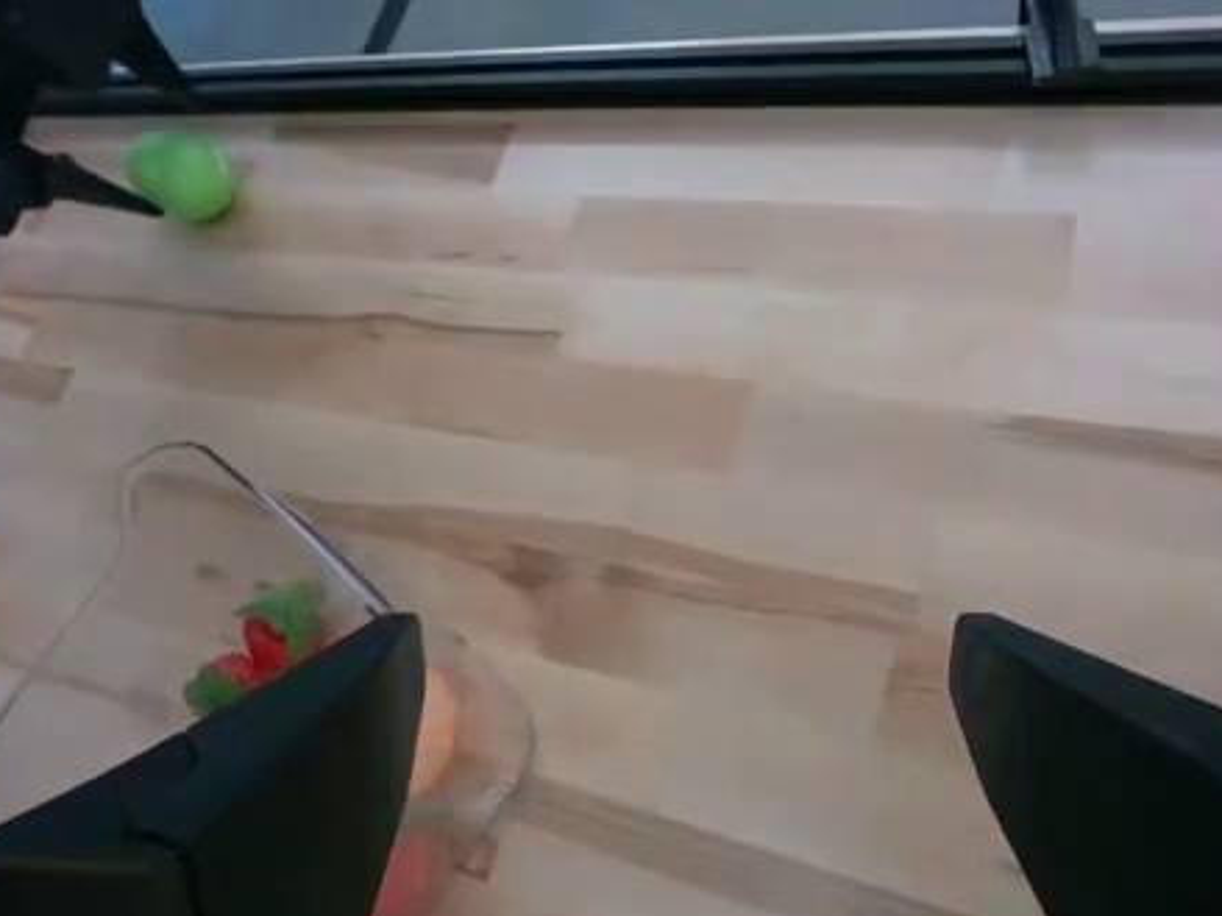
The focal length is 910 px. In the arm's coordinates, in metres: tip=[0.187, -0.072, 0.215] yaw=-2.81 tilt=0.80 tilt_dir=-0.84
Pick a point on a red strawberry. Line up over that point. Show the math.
Red strawberry: pixel (263, 652)
Going straight down, the gripper lands at: (909, 776)
Gap right in the image ≈ -0.255 m
Gap up in the image ≈ 0.053 m
Image right, in the arm's axes = (cos(yaw), sin(yaw)) = (cos(-2.81), sin(-2.81)) = (-0.946, -0.326)
Image up, in the arm's axes = (-sin(yaw), cos(yaw)) = (0.326, -0.946)
Move = gap right × image right + gap up × image up = -0.255 × (-0.946, -0.326) + 0.053 × (0.326, -0.946) = (0.259, 0.033) m
New position = tip + move = (0.187, -0.072) + (0.259, 0.033) = (0.446, -0.039) m
Length of the move = √(0.259² + 0.033²) = 0.261 m
Lined up before the move (within 0.02 m)? 0.261 ≥ 0.02, so no
